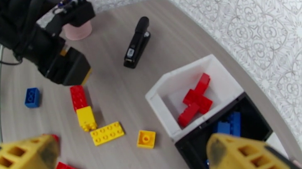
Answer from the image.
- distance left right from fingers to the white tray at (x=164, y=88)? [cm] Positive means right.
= +6.3
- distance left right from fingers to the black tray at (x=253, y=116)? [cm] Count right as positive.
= +25.1
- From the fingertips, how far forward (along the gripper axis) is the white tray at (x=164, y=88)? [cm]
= 24.2
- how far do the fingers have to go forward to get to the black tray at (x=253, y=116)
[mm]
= 141
